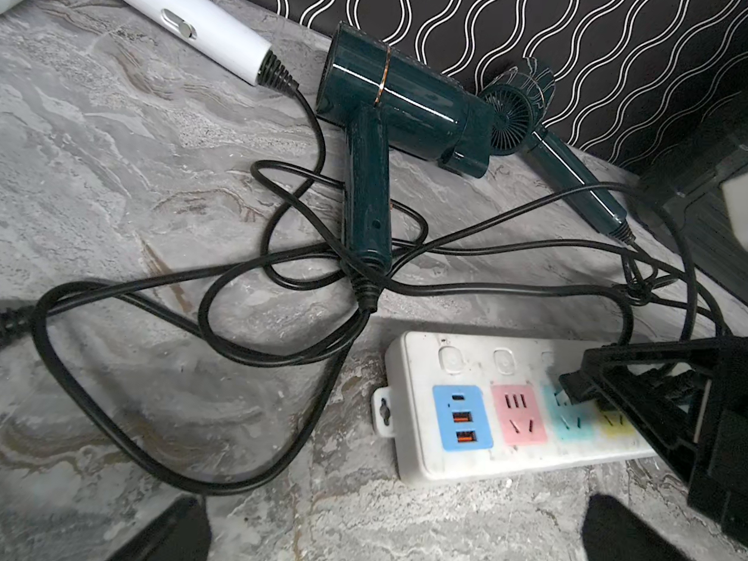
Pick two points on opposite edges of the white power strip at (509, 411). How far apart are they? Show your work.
Real span ≈ 7.8 cm
Opposite edges: (501, 337), (517, 472)
Span in pixels = √((517 − 501)² + (472 − 337)²) = 136 px
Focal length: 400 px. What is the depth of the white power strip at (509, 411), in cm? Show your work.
Depth = focal length × real span / span in pixels = 400 × 7.8 / 136 = 22.9 cm
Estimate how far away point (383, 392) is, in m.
0.239
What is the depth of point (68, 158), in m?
0.228
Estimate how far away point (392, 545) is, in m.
0.205
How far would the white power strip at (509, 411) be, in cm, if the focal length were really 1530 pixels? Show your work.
Depth = focal length × real span / span in pixels = 1530 × 7.8 / 136 = 87.8 cm
